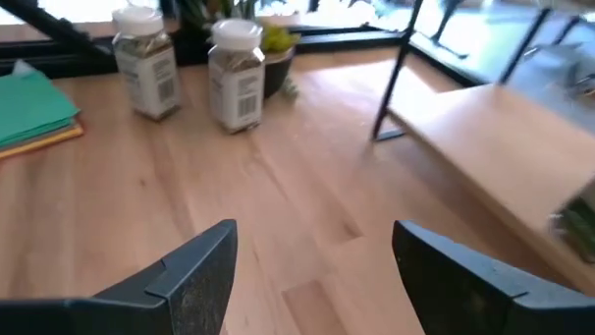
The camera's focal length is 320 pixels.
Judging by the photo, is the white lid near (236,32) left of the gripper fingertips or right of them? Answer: Left.
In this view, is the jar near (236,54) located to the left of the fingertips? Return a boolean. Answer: True
